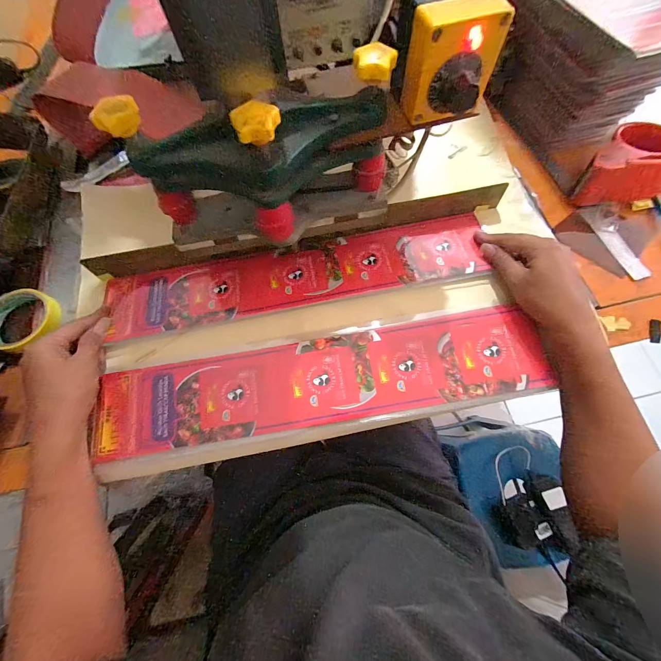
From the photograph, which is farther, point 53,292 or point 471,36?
point 53,292

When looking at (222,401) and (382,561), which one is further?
(222,401)

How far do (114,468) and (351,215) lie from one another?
16.12 inches

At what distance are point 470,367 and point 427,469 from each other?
215 millimetres

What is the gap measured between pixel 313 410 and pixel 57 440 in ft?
0.867

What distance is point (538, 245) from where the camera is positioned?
35.1cm

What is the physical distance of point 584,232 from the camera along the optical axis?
43.3 centimetres

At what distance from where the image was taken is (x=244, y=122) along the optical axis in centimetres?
22.2

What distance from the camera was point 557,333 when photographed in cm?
34.2

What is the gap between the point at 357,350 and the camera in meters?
0.377

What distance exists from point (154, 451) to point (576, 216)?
65.0cm

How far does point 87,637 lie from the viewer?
0.296 m

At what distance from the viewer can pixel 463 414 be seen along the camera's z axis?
1149 mm

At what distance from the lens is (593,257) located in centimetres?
42.8

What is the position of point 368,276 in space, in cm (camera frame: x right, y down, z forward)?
(5.3, -7.5, 41.3)

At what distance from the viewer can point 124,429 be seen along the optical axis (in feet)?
1.188

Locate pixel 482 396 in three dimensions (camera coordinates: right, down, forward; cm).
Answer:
(18.2, 7.9, 35.9)

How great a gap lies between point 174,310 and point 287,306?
15.5 cm

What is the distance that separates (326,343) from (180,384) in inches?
7.52

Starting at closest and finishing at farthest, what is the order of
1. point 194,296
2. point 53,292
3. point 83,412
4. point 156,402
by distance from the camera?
1. point 83,412
2. point 156,402
3. point 194,296
4. point 53,292

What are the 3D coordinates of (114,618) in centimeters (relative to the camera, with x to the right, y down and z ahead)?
(-22.7, 30.2, 31.3)

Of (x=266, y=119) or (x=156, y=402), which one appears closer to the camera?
(x=266, y=119)

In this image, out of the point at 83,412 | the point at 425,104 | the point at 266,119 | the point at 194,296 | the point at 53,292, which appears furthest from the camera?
the point at 53,292
